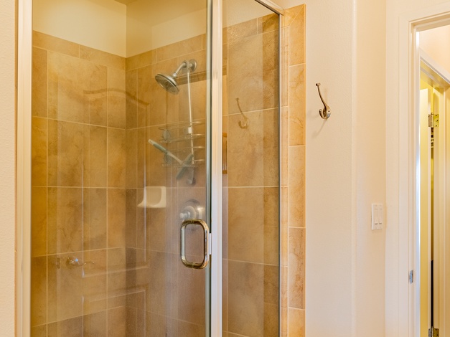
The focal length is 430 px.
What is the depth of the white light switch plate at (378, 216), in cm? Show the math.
Endpoints: (377, 203), (377, 229)
Physical size ≈ 12.0 cm
Size in pixels = 229 - 203 = 26 px
Distance from the camera = focal length * physical size / size in pixels = 430 * 12.0 / 26 = 198.5 cm
